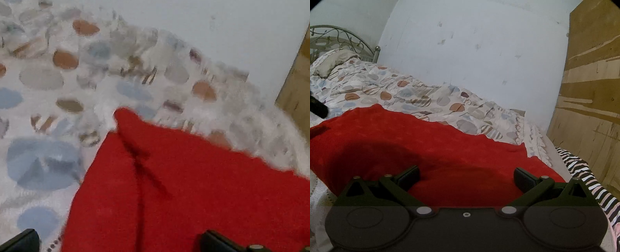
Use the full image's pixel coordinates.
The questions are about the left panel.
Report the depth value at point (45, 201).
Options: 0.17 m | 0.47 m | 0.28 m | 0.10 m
0.17 m
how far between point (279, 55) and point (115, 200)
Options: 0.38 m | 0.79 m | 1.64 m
1.64 m
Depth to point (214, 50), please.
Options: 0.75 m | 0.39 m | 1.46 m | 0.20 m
1.46 m
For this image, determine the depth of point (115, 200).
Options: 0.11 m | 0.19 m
0.19 m
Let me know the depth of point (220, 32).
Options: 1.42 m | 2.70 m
1.42 m
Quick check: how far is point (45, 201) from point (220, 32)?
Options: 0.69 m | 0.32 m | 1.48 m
1.48 m
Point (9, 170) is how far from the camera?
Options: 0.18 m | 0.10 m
0.18 m
